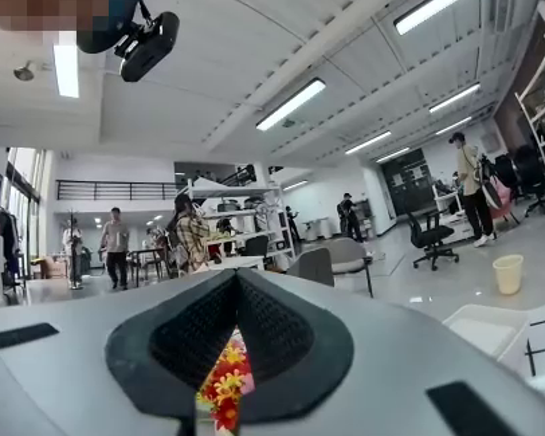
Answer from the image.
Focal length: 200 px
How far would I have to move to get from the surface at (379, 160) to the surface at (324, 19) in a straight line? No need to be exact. around 440 centimetres
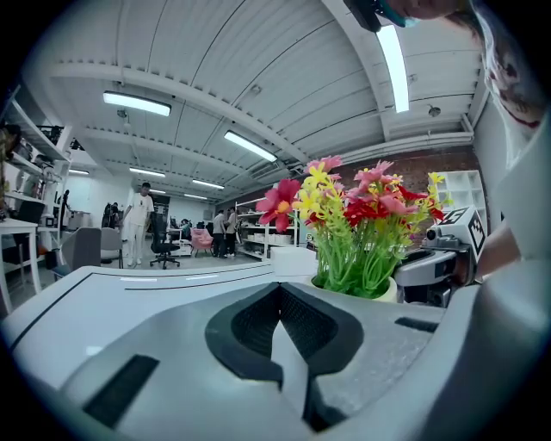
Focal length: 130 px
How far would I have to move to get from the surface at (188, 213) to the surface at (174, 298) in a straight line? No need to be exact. around 604 centimetres
